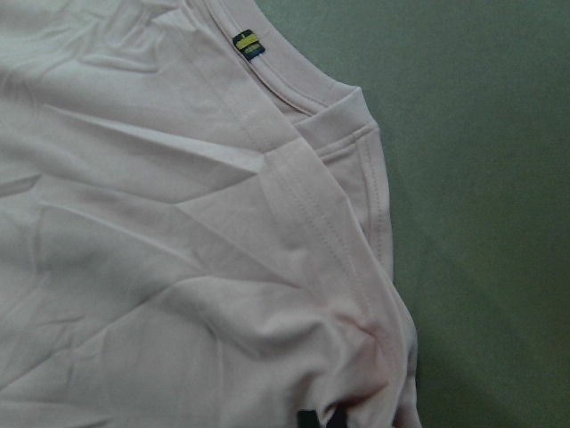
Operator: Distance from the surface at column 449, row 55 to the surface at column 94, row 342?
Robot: ~0.241 m
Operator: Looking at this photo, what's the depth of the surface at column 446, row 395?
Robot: ~0.183 m
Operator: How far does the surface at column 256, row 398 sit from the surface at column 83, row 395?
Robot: ~0.088 m
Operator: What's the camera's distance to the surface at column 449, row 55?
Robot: ~0.227 m
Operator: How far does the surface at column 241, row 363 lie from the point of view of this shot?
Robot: ~0.190 m
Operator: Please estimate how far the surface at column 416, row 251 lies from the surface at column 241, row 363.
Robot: ~0.099 m
